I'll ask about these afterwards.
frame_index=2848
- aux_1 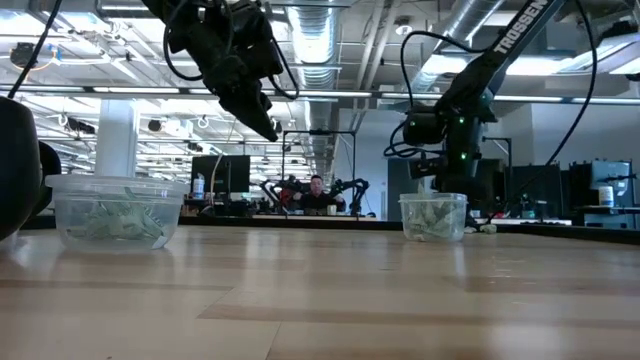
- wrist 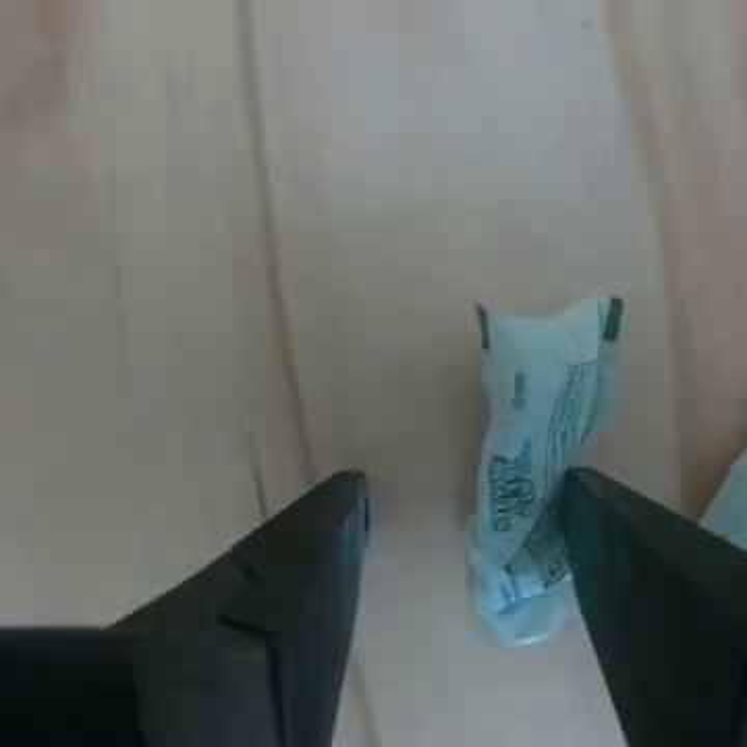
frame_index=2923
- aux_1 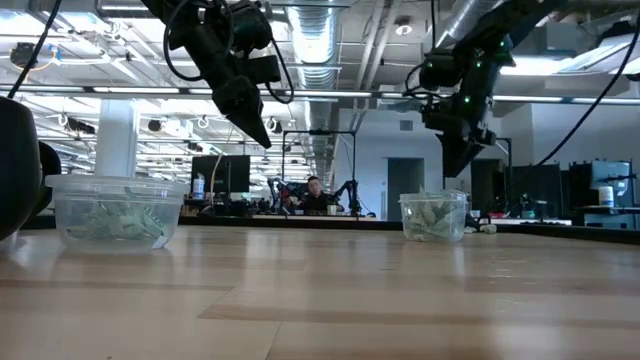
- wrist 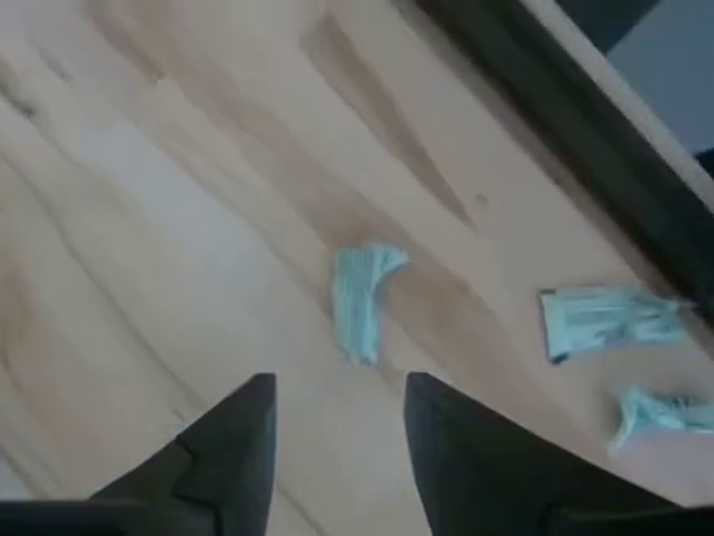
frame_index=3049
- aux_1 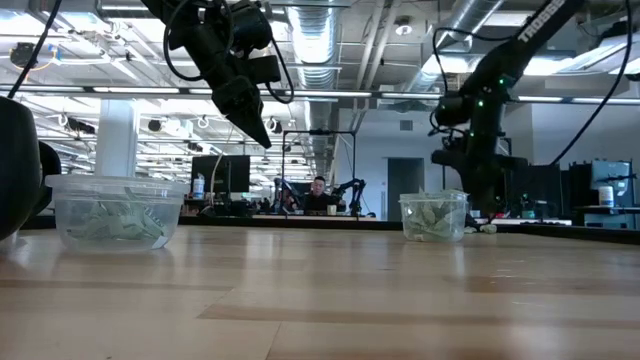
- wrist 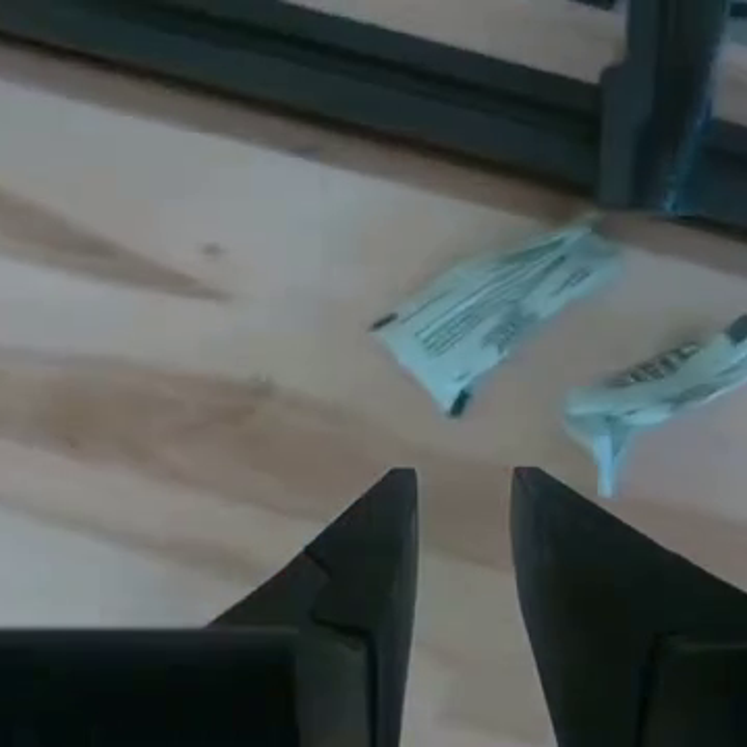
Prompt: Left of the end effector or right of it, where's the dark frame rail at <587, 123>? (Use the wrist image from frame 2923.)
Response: Right.

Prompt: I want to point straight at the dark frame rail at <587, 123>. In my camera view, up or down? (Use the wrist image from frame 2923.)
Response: Up.

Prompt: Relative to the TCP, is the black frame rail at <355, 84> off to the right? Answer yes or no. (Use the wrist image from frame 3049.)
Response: No.

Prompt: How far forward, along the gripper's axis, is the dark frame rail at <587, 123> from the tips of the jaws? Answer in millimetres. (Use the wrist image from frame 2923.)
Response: Roughly 125 mm.

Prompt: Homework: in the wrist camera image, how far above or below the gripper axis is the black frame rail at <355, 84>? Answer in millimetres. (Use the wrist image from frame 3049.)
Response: Up 64 mm.

